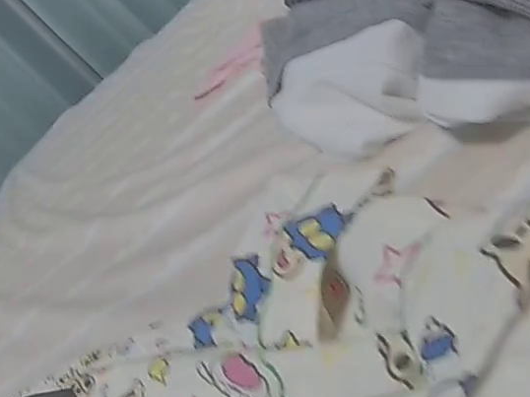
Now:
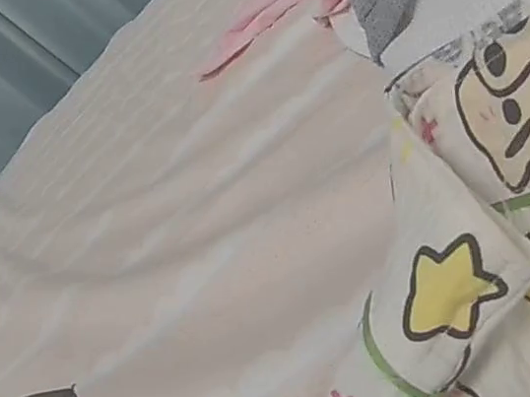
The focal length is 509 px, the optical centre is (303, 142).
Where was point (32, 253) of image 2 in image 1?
[68, 206]
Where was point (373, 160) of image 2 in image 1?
[262, 151]
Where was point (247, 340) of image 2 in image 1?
[195, 229]
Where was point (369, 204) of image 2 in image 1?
[255, 170]
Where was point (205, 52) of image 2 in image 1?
[199, 81]
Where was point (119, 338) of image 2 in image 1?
[131, 240]
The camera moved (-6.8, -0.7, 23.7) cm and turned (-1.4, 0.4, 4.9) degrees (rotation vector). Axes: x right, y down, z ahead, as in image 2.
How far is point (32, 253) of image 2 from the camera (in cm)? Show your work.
Match in image 1: (68, 206)
Lens distortion: too large to triangulate
Estimated depth ≈ 48.1 cm
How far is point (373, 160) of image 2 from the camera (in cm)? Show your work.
Match in image 1: (262, 151)
Lens distortion: small
Corrected for the turn = (262, 151) rotated by (1.4, -0.4, -4.9) degrees = (259, 142)
Disparity in x = 259 − 373 = -114 px
Pixels from centre = 259 − 303 = -44 px
Depth = (focal length × move right − pixels from centre × move ahead) / disparity = (509 × (-6.8) − (-44) × 23.7) / (-114) = (-3461.2 − (-1042.8)) / (-114) = -2418.4 / (-114) = 21.2 cm
